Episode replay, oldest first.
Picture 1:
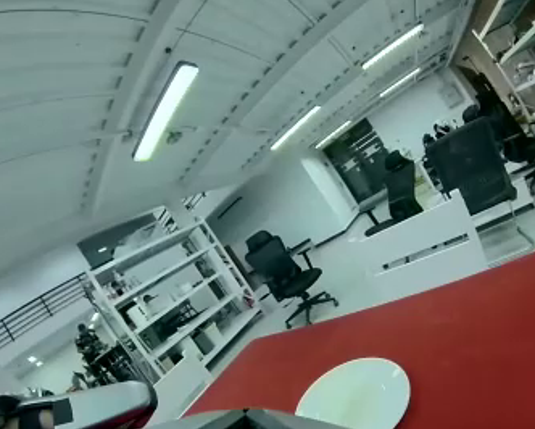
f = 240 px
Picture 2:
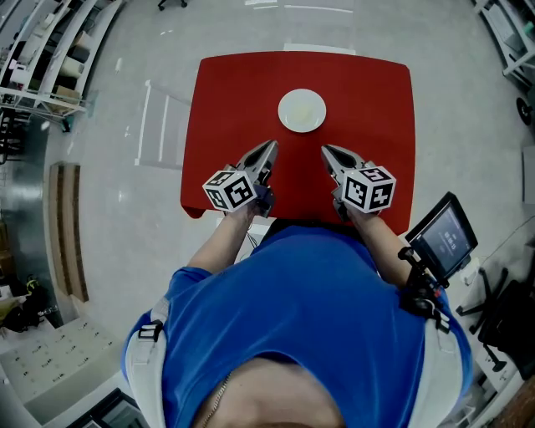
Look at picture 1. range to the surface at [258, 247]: 2822 millimeters
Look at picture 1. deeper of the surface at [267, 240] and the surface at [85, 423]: the surface at [267, 240]
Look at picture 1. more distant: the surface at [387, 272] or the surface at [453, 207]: the surface at [387, 272]
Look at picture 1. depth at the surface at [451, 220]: 609 millimeters
